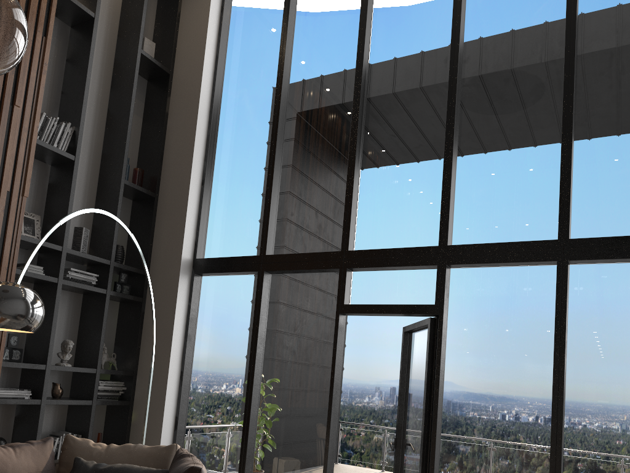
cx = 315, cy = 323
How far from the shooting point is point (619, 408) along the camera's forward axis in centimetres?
356

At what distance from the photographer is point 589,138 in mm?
3880

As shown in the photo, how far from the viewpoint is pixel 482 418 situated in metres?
3.98

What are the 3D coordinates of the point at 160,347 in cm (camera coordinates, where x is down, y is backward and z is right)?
(22, -529, -152)

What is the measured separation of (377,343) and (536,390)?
19216 millimetres

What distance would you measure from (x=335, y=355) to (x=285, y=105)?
2.56 meters

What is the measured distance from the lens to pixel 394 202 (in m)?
4.57

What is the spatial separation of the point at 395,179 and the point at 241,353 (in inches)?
83.6

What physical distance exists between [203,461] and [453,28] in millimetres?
4410

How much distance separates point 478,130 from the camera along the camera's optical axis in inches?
169

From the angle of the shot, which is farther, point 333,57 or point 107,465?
point 333,57

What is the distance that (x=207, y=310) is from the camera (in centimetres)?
542

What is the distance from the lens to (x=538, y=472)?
12.3ft

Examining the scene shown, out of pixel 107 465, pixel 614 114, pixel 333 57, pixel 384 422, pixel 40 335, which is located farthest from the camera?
pixel 384 422

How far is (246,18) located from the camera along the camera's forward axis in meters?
5.71

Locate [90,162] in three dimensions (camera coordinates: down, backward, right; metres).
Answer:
(-1.58, -5.27, -2.20)

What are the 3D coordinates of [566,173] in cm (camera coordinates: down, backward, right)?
(-107, -383, 179)

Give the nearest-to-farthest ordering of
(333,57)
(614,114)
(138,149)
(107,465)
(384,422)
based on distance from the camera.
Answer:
(107,465), (614,114), (333,57), (138,149), (384,422)

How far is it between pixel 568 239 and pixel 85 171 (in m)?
4.35

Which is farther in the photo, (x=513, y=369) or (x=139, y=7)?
(x=139, y=7)

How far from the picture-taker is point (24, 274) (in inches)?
172

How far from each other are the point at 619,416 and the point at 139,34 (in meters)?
5.43

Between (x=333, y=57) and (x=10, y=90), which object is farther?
(x=333, y=57)
